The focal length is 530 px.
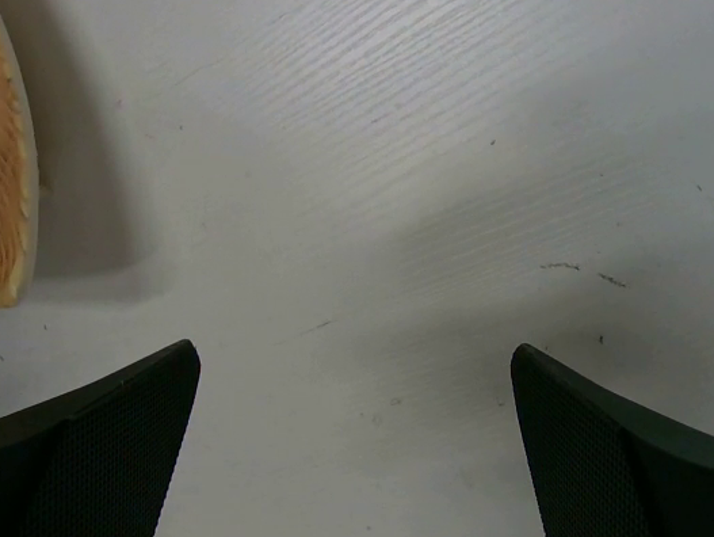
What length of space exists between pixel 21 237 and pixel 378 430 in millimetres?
183

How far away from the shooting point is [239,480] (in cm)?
30.3

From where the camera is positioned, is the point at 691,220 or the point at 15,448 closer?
the point at 15,448

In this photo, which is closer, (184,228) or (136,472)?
(136,472)

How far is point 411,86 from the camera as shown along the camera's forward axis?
219mm

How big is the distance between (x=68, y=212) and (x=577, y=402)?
0.929ft

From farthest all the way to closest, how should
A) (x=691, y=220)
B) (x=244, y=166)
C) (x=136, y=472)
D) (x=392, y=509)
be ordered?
1. (x=392, y=509)
2. (x=244, y=166)
3. (x=691, y=220)
4. (x=136, y=472)

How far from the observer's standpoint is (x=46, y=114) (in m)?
0.28

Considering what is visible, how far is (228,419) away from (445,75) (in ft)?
0.69

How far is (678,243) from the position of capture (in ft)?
0.66

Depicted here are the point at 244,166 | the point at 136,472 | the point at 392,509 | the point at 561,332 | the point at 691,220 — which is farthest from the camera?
the point at 392,509

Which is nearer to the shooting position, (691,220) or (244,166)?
(691,220)

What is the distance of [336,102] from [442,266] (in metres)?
0.08

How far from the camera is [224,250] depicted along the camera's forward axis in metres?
0.27

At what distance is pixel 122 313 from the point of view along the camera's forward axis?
29.9 cm

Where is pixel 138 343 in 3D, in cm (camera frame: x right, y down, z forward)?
(-12.3, 4.2, 30.0)

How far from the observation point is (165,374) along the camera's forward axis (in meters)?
0.13

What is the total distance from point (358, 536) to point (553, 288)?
0.17m

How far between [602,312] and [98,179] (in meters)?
0.25

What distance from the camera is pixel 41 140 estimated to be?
0.938 ft

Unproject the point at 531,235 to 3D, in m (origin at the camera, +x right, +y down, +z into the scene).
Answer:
(0.072, -0.014, 0.218)

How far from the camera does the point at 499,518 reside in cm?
25.5

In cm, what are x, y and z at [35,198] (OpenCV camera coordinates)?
(-13.8, -3.0, 23.3)
